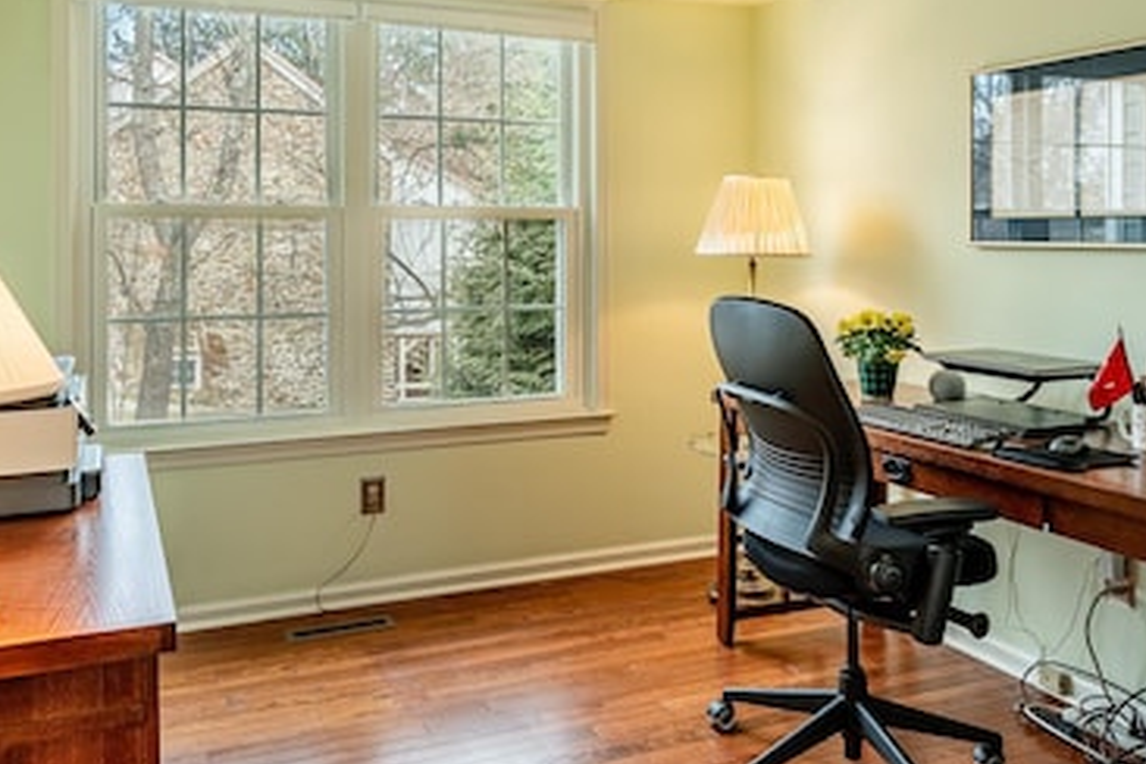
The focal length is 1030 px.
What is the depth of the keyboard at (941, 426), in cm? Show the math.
Edges: (857, 408), (1001, 441)
True span ≈ 34.8 cm
Span in the image = √((1001 - 857)² + (441 - 408)²) = 148 px
Distance = focal length × true span / span in the image = 1030 × 34.8 / 148 = 242.2 cm
